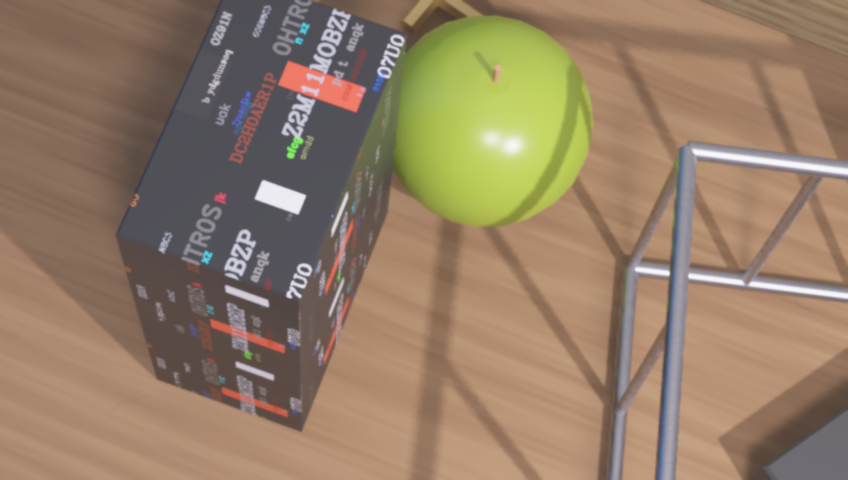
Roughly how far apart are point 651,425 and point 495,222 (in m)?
0.100

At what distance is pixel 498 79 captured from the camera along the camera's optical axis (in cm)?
67.7

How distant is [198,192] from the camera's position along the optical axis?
567 mm

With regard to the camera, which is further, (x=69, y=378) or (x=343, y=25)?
(x=69, y=378)

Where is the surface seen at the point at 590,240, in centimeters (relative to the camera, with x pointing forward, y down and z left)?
(74.1, 0.0, -6.7)

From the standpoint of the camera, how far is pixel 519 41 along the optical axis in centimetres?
69.1

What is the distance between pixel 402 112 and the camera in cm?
69.1

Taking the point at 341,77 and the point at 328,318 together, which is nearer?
the point at 341,77

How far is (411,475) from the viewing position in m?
0.704

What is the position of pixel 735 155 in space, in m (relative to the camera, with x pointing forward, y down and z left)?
(0.619, -0.028, -0.104)

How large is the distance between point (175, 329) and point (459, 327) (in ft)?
0.441

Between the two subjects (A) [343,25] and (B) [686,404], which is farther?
(B) [686,404]

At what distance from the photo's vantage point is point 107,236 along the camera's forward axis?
2.396 feet

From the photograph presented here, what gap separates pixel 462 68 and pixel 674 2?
13.9cm

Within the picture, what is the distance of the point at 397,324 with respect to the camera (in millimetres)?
724

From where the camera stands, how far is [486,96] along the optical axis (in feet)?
2.224

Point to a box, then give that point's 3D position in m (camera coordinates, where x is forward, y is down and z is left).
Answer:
(264, 202), at (0.567, -0.012, 0.049)

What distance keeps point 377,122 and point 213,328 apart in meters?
0.090
